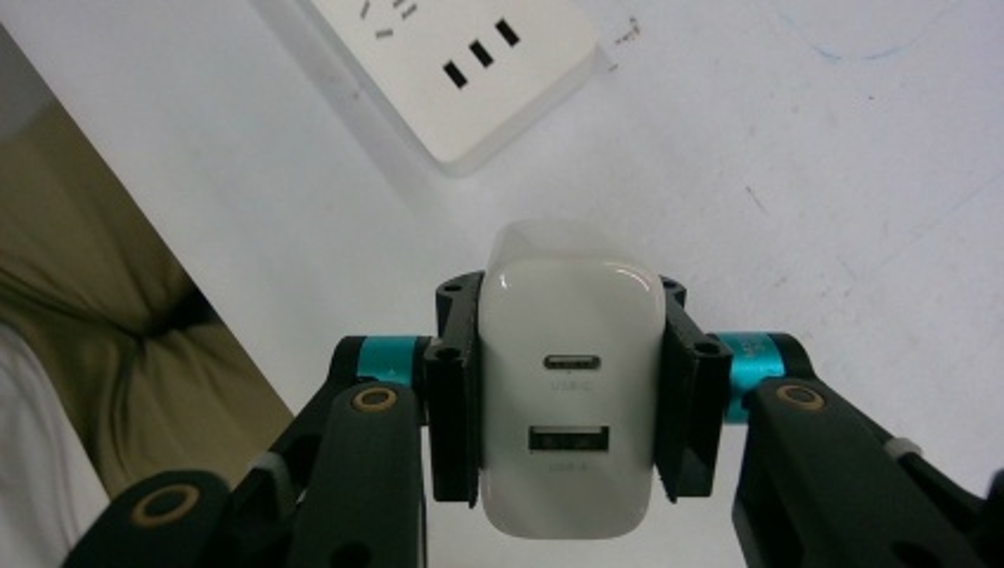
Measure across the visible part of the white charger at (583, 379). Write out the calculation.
Physical span ≈ 3.0 cm
Opposite edges: (484, 379), (657, 379)
Span in pixels = 657 - 484 = 173 px
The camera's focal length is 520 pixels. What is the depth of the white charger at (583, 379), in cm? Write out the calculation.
Depth = focal length · physical span / span in pixels = 520 · 3.0 / 173 = 9.0 cm
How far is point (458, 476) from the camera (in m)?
0.085
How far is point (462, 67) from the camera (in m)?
0.215
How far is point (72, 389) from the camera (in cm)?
36.9
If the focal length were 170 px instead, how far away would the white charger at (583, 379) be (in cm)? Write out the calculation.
Depth = focal length · physical span / span in pixels = 170 · 3.0 / 173 = 2.9 cm
